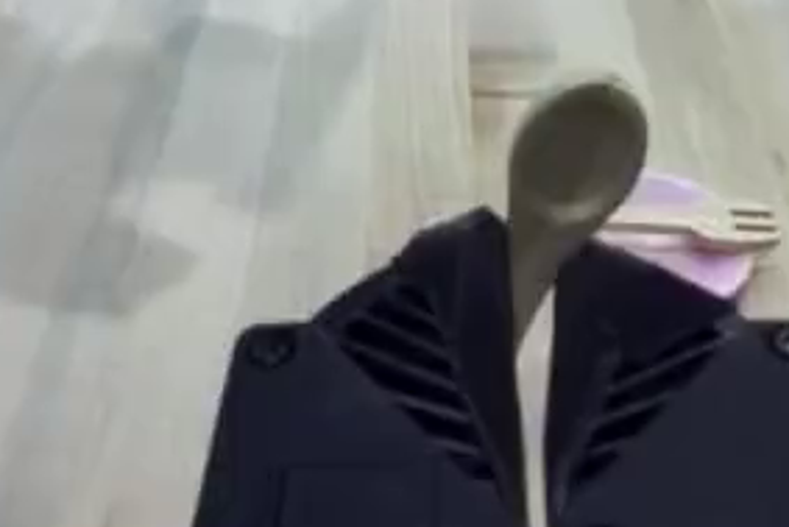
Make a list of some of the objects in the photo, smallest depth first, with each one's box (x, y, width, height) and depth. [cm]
1. pink plate: [599, 170, 157, 128], 41.5 cm
2. wooden fork: [605, 201, 176, 53], 43.1 cm

